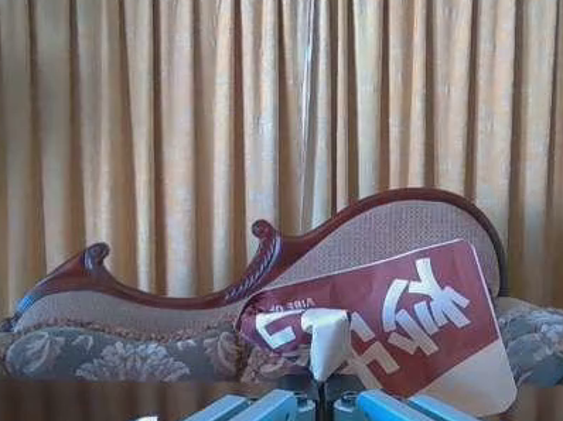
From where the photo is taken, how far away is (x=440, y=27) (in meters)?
2.374

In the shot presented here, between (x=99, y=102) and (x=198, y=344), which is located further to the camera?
(x=99, y=102)

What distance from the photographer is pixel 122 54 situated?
239.0 centimetres

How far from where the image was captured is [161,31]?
2379 mm

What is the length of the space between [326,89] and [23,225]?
56.27 inches

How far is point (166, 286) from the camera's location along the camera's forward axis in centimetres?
238.6

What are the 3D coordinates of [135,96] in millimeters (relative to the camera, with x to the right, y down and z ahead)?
(-614, -475, 2380)

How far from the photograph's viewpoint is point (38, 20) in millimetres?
2396

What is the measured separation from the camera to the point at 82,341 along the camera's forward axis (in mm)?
1591

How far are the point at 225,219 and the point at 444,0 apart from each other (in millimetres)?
1298

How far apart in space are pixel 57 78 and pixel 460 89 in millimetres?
1698

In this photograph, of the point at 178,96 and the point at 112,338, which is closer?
the point at 112,338

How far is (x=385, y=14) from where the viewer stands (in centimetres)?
237.6

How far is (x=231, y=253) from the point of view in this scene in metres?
2.377

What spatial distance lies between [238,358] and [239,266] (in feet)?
2.581

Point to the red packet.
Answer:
(388, 324)

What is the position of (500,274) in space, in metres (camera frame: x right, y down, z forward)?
(0.714, 0.211, 1.786)
